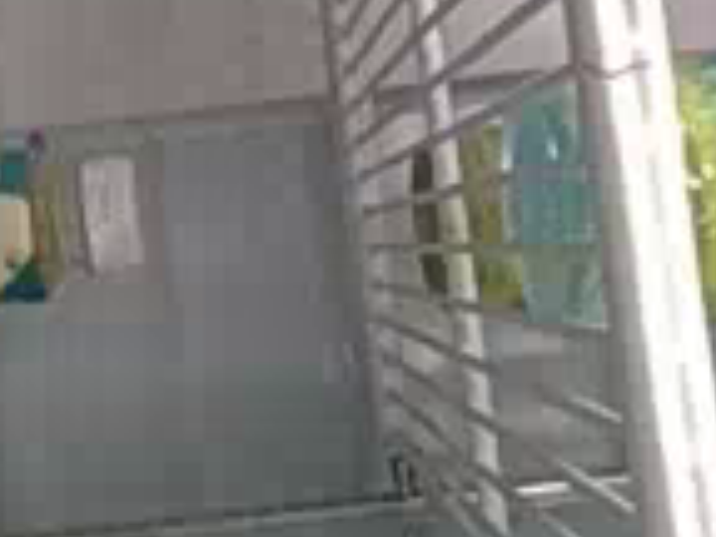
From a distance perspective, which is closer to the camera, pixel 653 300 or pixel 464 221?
pixel 653 300

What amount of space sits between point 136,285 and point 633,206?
36.6cm

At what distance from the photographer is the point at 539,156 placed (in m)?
0.259

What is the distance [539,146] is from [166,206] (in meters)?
0.294

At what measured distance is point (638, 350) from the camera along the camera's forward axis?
0.189 metres

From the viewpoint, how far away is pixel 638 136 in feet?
0.614

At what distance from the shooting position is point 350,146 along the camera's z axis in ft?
1.670

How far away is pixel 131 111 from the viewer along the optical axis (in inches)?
19.79

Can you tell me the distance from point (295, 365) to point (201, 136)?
12.0cm

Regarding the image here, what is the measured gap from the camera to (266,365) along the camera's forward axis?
52.8cm

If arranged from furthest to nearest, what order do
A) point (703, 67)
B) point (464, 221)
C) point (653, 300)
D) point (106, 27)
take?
point (106, 27) > point (464, 221) > point (703, 67) > point (653, 300)

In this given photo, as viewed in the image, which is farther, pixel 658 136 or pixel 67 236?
pixel 67 236

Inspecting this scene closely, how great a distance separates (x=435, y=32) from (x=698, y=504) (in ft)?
0.637

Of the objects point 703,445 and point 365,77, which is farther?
point 365,77

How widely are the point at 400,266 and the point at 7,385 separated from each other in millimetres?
196

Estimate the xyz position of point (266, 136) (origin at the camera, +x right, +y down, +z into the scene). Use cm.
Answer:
(-4.6, -6.5, 52.7)

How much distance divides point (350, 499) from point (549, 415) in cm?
10.4

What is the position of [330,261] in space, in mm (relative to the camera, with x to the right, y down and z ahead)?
(-15, -4, 533)

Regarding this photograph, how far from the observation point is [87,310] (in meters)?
0.516

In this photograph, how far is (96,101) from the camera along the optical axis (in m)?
0.501

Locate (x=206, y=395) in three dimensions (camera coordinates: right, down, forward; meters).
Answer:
(-0.075, 0.061, 0.524)

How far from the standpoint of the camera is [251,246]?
1.729 feet

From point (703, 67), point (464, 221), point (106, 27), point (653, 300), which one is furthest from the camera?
point (106, 27)
